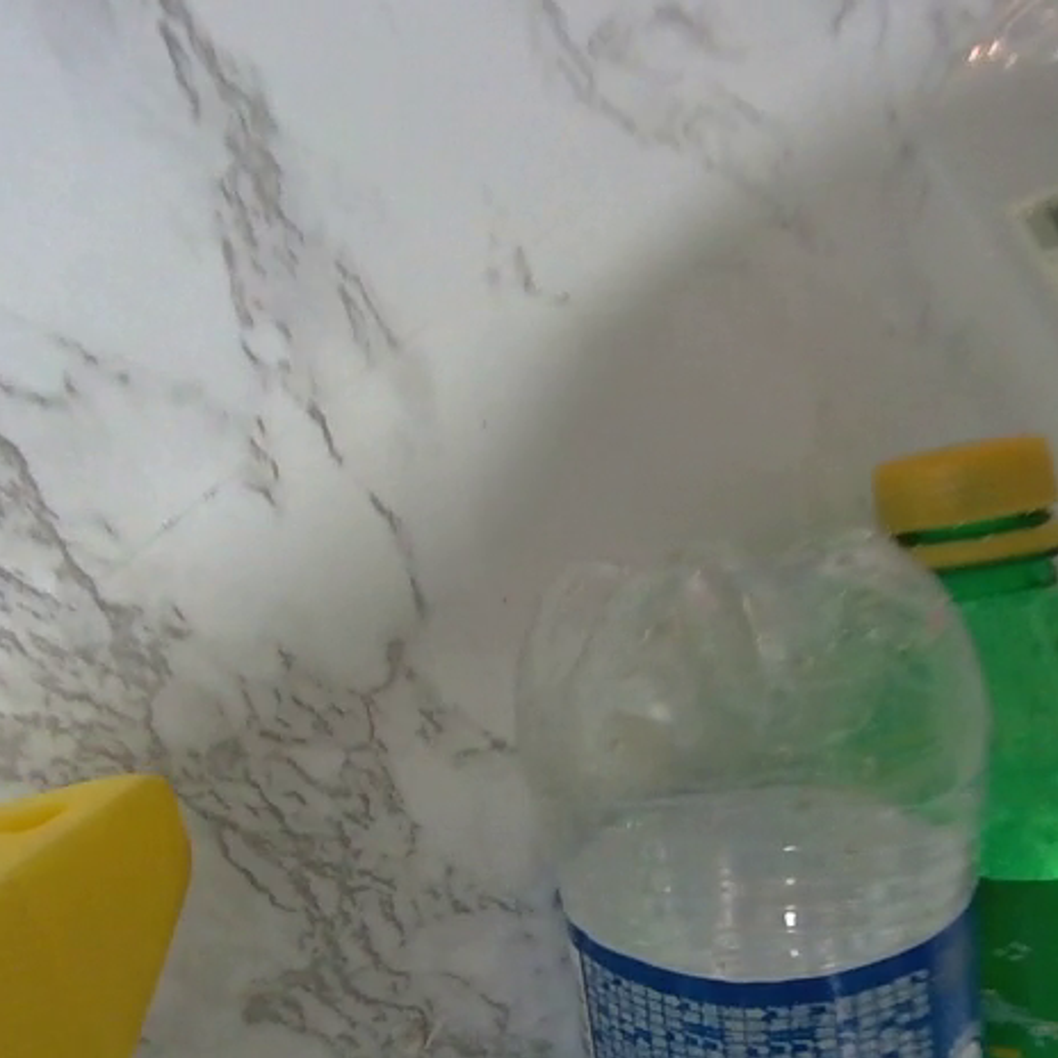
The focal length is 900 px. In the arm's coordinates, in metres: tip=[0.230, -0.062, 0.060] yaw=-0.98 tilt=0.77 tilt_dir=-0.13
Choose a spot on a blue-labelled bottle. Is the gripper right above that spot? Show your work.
Blue-labelled bottle: at (764, 913)
Where the gripper would land: (452, 747)
Offset right in the picture ≈ 0.019 m
Offset up in the picture ≈ -0.013 m
Picture right, in the arm's axes = (cos(yaw), sin(yaw)) = (cos(-0.98), sin(-0.98)) = (0.557, -0.830)
Picture up, in the arm's axes = (-sin(yaw), cos(yaw)) = (0.830, 0.557)
Move = offset right * picture right + offset up * picture up = 0.019 * (0.557, -0.830) + (-0.013) * (0.830, 0.557) = (0.000, -0.023) m
New position = tip + move = (0.230, -0.062) + (0.000, -0.023) = (0.230, -0.085) m
Distance to move = sqrt(0.000^2 + (-0.023)^2) = 0.023 m
Lined up (within 0.02 m)? 0.023 >= 0.02, so no
